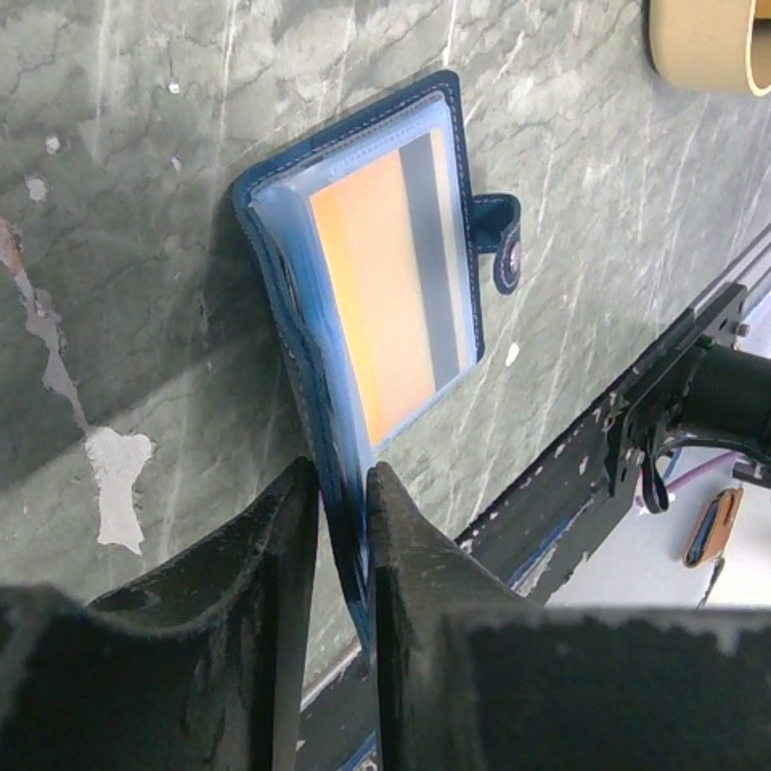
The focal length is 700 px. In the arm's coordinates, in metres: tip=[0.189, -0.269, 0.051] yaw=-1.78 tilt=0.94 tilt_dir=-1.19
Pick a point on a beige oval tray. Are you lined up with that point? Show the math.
Beige oval tray: pixel (723, 48)
Going straight down, the gripper lands at: (207, 405)
Error right in the picture ≈ 0.222 m
Error up in the picture ≈ 0.090 m
Picture right, in the arm's axes = (cos(yaw), sin(yaw)) = (cos(-1.78), sin(-1.78)) = (-0.208, -0.978)
Picture up, in the arm's axes = (-sin(yaw), cos(yaw)) = (0.978, -0.208)
Move = error right · picture right + error up · picture up = 0.222 · (-0.208, -0.978) + 0.090 · (0.978, -0.208) = (0.042, -0.236) m
Target = tip + move = (0.189, -0.269) + (0.042, -0.236) = (0.231, -0.505) m
Length of the move = √(0.042² + (-0.236)²) = 0.240 m
Lined up (within 0.02 m)? 0.240 ≥ 0.02, so no
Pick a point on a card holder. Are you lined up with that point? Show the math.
Card holder: pixel (368, 225)
Going straight down, the gripper lands at: (207, 405)
Error right in the picture ≈ 0.049 m
Error up in the picture ≈ 0.041 m
Picture right, in the arm's axes = (cos(yaw), sin(yaw)) = (cos(-1.78), sin(-1.78)) = (-0.208, -0.978)
Picture up, in the arm's axes = (-sin(yaw), cos(yaw)) = (0.978, -0.208)
Move = error right · picture right + error up · picture up = 0.049 · (-0.208, -0.978) + 0.041 · (0.978, -0.208) = (0.030, -0.056) m
Target = tip + move = (0.189, -0.269) + (0.030, -0.056) = (0.219, -0.325) m
Length of the move = √(0.030² + (-0.056)²) = 0.064 m
Lined up (within 0.02 m)? 0.064 ≥ 0.02, so no
